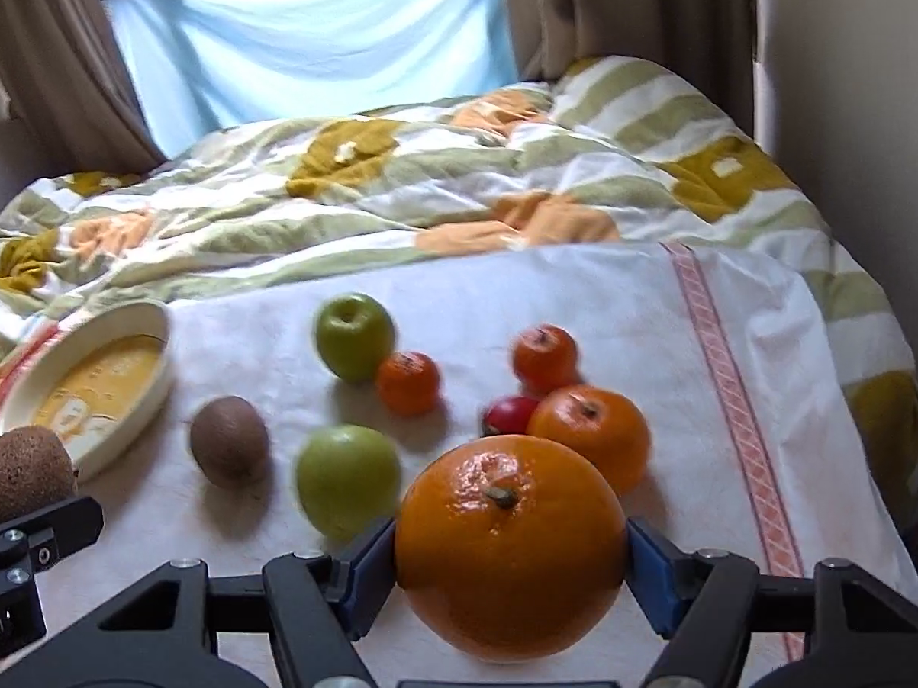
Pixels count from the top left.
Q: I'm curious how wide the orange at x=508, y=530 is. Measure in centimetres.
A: 5.1 centimeters.
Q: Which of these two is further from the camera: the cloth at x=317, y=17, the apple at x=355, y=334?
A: The cloth.
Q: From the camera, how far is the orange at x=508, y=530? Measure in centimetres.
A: 11.4 centimeters.
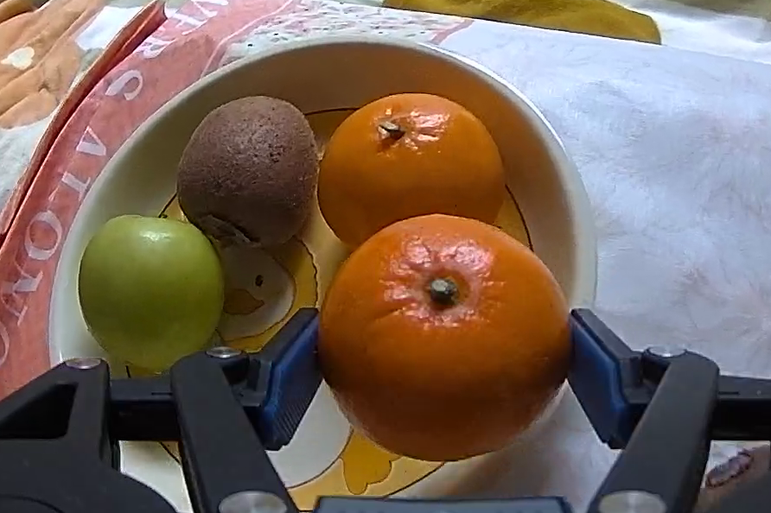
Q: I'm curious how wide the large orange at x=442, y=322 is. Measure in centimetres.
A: 5.0 centimeters.
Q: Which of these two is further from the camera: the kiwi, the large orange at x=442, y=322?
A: The kiwi.
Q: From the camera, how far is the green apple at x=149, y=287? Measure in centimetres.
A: 19.6 centimeters.
